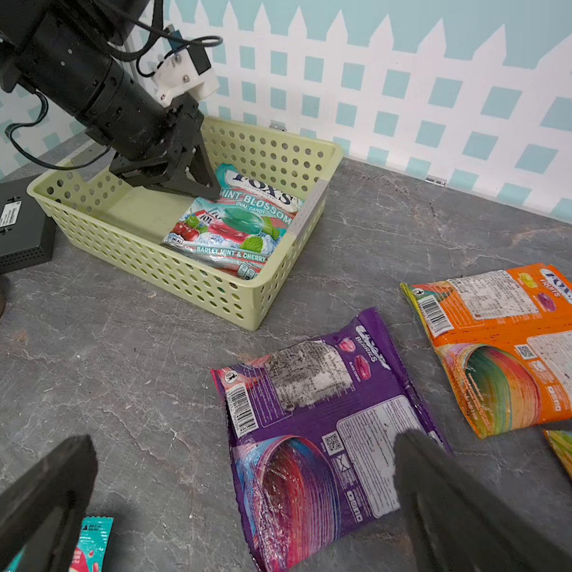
> In this image, how far are the gripper's fingertips from the small black box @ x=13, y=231?
A) 43.8cm
B) 464.6cm
C) 96.2cm
D) 211.4cm
A)
> how far forward along the approach axis is the purple candy bag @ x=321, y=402 relative to the finger tips
A) 20.6cm
B) 4.0cm
C) 6.9cm
D) 12.0cm
D)
> Looking down the gripper's axis, how far ahead of the tips is the pale yellow-green perforated plastic basket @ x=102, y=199?
A) 36.6cm
B) 156.2cm
C) 75.7cm
D) 17.7cm
A)
